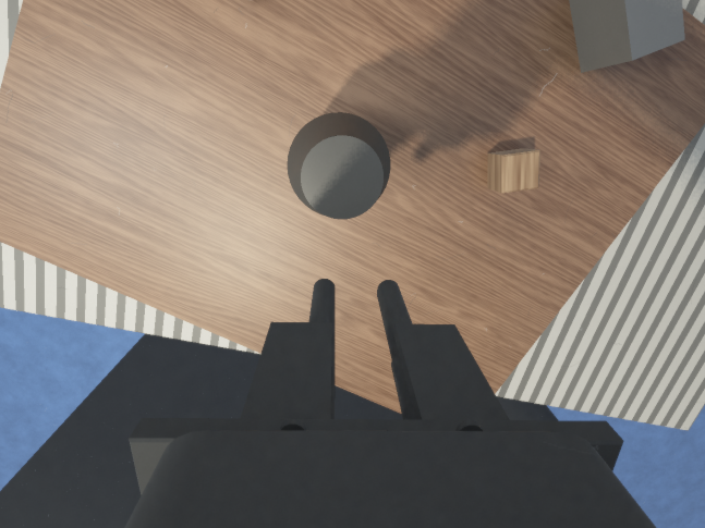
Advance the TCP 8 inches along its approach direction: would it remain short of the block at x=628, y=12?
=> no
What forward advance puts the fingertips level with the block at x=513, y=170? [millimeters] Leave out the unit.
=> 120
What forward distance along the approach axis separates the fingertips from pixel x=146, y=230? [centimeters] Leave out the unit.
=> 14.0
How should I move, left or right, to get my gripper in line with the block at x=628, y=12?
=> right
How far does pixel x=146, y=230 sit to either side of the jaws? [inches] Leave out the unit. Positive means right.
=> -6.2
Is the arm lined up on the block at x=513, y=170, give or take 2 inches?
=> no
